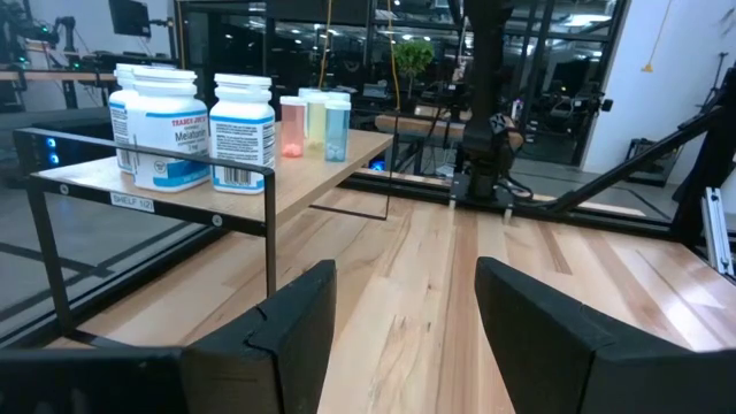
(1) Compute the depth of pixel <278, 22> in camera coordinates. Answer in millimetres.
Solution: 3017 millimetres, roughly.
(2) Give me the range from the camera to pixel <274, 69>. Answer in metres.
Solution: Depth: 3.097 metres.
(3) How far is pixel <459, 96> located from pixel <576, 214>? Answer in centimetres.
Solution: Just about 159.5 centimetres.
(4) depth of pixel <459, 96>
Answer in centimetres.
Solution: About 216.2 centimetres.
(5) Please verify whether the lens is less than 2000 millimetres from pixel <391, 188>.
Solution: Yes.
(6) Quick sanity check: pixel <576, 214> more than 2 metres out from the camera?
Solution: No.
